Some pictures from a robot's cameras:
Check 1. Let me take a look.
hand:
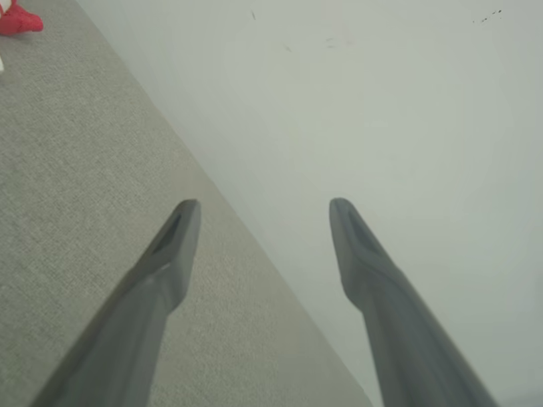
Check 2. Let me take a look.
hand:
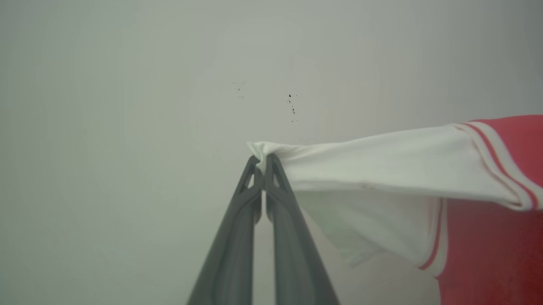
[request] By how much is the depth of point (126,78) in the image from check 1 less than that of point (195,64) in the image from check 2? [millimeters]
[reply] 86 mm
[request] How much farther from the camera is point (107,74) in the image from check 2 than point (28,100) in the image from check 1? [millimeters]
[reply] 219 mm
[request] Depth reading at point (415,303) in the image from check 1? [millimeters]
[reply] 68 mm
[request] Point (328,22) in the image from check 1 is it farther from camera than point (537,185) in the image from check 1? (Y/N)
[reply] N
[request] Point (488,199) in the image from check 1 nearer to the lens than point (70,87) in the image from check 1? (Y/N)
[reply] N
